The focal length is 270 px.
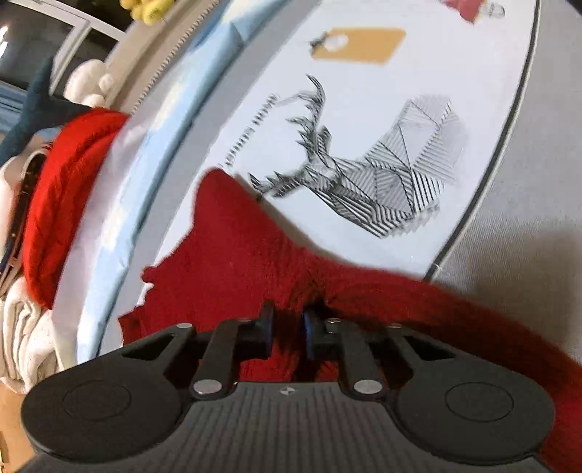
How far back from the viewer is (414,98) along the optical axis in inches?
6.92

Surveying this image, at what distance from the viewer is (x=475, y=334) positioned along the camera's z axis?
9.7 centimetres

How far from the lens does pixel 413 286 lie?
118mm

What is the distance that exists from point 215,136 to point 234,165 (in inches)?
3.56

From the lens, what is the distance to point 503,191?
12.4cm

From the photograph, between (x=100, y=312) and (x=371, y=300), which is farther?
(x=100, y=312)

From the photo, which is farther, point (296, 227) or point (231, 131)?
point (231, 131)

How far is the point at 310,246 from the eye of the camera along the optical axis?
0.207 m

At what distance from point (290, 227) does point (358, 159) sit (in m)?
0.077

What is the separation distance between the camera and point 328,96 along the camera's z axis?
9.25 inches

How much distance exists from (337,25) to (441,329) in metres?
0.349

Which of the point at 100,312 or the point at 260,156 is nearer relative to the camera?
the point at 260,156

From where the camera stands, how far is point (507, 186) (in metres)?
0.123

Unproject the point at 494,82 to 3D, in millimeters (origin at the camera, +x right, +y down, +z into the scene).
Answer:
(153, -122, 132)

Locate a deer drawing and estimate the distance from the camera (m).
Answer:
(364,182), 0.190 m

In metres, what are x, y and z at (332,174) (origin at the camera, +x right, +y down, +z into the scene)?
(0.034, -0.056, 0.210)

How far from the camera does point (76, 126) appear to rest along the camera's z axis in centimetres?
50.3

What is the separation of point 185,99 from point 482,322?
535mm

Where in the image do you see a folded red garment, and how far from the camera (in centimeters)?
(62, 189), 44.7 centimeters

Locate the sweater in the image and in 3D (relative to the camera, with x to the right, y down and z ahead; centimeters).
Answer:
(233, 247), at (-3.8, 0.2, 18.5)
